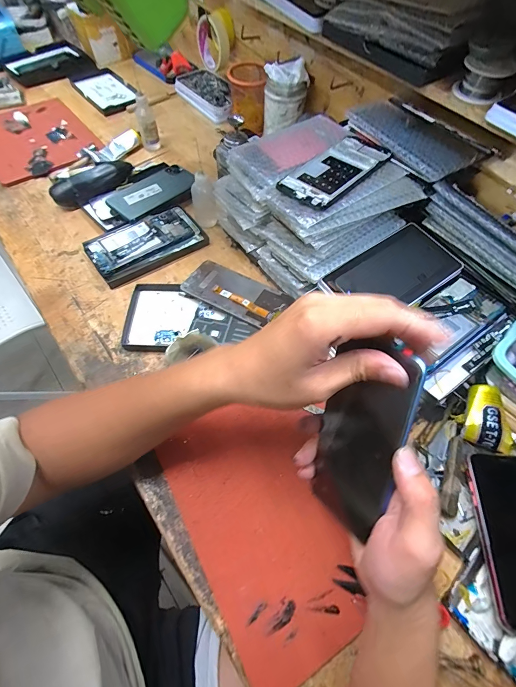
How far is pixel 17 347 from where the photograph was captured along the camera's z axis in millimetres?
1131

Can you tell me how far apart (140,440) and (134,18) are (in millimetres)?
422

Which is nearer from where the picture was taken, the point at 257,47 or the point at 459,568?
the point at 459,568

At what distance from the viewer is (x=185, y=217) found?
21.54 inches

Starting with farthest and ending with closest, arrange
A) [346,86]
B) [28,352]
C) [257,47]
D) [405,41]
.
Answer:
1. [28,352]
2. [257,47]
3. [346,86]
4. [405,41]

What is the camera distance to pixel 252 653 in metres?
0.279

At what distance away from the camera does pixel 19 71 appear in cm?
77.8

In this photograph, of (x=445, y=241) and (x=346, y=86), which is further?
(x=346, y=86)

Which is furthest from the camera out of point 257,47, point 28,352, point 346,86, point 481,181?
point 28,352

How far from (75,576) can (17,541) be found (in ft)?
0.363

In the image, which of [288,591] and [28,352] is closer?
[288,591]

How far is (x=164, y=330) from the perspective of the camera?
0.438m

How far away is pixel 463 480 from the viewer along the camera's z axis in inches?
13.87

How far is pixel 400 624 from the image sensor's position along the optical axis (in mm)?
223

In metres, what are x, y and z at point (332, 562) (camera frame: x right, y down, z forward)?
(0.071, 0.211, 0.310)

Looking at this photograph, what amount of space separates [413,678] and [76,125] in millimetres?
945

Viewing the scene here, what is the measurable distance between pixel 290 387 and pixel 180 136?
659 mm

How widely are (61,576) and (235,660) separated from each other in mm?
240

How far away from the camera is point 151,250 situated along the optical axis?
1.619 feet

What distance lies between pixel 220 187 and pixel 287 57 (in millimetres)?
313

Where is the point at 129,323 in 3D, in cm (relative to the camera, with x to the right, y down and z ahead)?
(-17.8, -2.8, 44.5)

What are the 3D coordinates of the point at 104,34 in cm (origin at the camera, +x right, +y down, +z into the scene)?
(-35.4, -71.3, 74.5)

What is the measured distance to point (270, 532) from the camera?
32.4 centimetres
